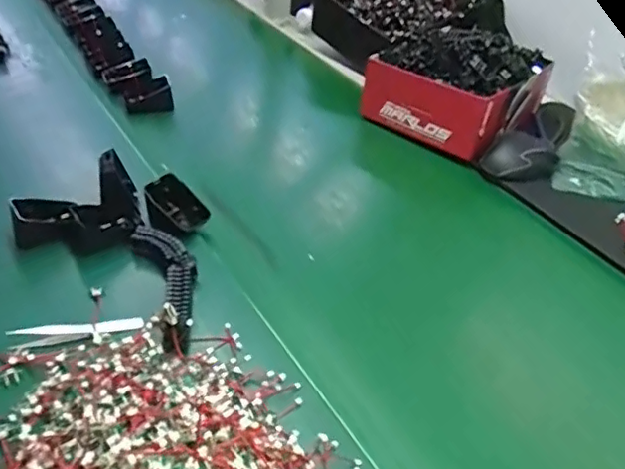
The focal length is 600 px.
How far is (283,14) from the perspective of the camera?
1.242m

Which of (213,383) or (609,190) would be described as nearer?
(213,383)

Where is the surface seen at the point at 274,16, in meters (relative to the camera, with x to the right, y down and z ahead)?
(-0.079, -0.458, 1.253)

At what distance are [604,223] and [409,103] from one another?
0.309 m

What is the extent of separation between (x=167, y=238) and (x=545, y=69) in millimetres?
645

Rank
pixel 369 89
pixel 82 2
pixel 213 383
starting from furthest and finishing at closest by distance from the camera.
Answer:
pixel 82 2, pixel 369 89, pixel 213 383

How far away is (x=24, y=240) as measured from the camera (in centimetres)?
59.6

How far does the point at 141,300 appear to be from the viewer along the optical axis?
578 millimetres

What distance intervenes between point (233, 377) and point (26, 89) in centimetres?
58.2

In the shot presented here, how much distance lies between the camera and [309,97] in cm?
121.7

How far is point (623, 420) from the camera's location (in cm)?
91.1

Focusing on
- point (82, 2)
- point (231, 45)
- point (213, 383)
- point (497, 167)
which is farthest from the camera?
point (231, 45)

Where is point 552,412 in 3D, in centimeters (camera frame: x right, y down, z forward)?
(38.4, 28.5, 95.4)

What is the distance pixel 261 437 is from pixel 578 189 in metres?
0.582

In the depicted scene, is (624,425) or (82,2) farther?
(82,2)

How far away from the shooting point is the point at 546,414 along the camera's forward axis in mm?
958

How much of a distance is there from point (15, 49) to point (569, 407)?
1.059 m

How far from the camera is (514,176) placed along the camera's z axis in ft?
2.621

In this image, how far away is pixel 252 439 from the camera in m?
0.406

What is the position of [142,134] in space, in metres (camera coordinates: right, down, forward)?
(-0.248, -0.146, 0.871)

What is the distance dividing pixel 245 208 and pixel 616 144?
736 mm

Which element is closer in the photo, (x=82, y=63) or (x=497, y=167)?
(x=497, y=167)

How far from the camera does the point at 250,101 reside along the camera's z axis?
4.349 ft
